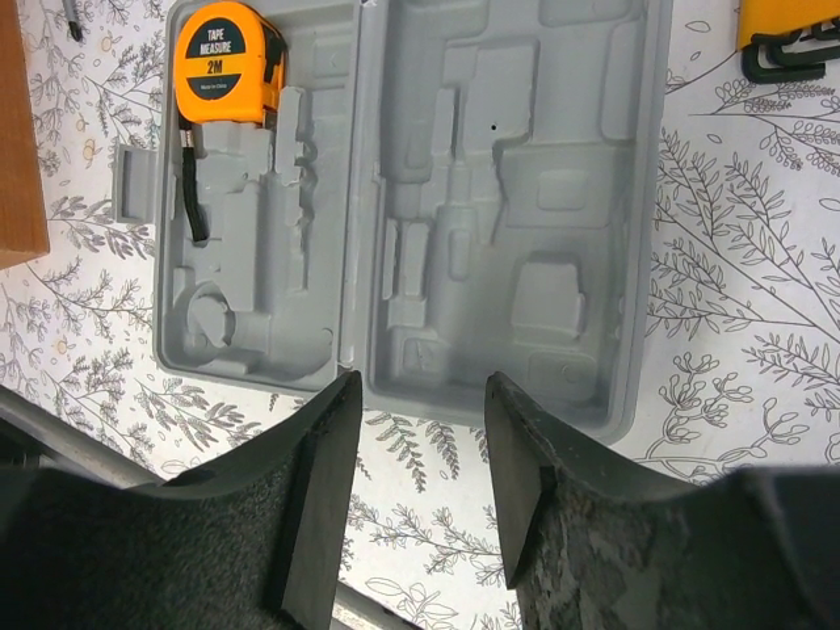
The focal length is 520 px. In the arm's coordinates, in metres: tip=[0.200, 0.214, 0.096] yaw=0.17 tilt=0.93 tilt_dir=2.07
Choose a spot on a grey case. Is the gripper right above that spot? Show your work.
Grey case: at (436, 223)
Where the gripper would land: (499, 360)
Gap right in the image: about -0.027 m
Gap up in the image: about 0.060 m
Image right, in the arm's axes = (cos(yaw), sin(yaw)) = (cos(0.17), sin(0.17)) = (0.986, 0.169)
Image up, in the arm's axes = (-sin(yaw), cos(yaw)) = (-0.169, 0.986)
Move = gap right * image right + gap up * image up = -0.027 * (0.986, 0.169) + 0.060 * (-0.169, 0.986) = (-0.037, 0.055) m
Target = tip + move = (0.200, 0.214) + (-0.037, 0.055) = (0.163, 0.269) m
Length of the move = sqrt((-0.037)^2 + 0.055^2) = 0.066 m
Lined up (within 0.02 m)? 0.066 >= 0.02, so no
